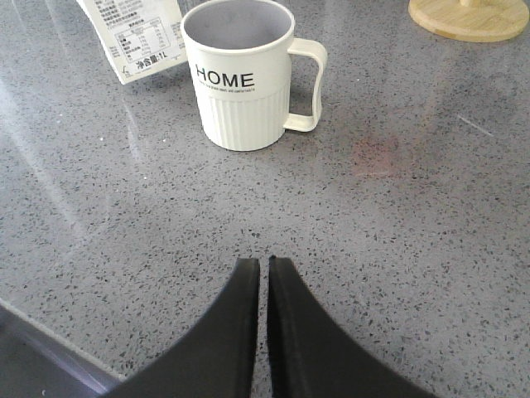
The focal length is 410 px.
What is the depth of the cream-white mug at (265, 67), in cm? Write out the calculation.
Real size ~ 10.3 cm
Endpoints: (193, 84), (327, 54)
Size in the image = sqrt((327 - 193)**2 + (84 - 54)**2) = 137 px
Depth = focal length * real size / size in the image = 410 * 10.3 / 137 = 30.8 cm
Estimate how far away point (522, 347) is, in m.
0.236
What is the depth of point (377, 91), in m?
0.398
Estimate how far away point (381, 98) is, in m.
0.391
